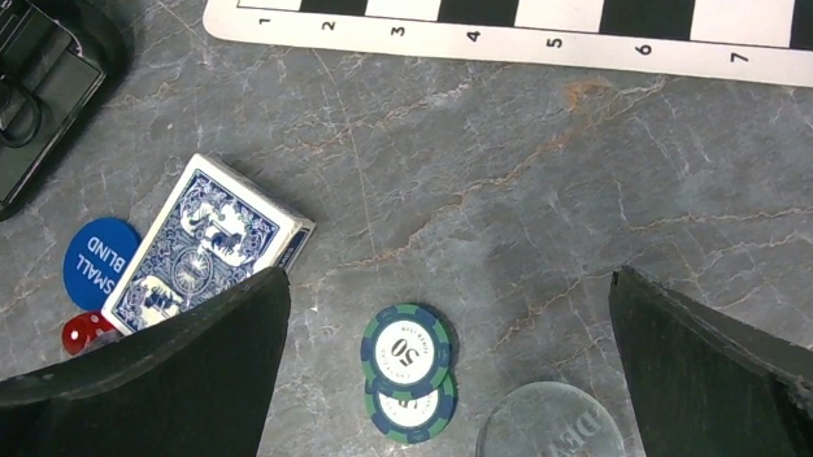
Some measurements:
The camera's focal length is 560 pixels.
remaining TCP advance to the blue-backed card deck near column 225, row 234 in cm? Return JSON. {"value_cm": 7.0}
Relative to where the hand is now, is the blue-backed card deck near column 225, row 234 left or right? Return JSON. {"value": "left"}
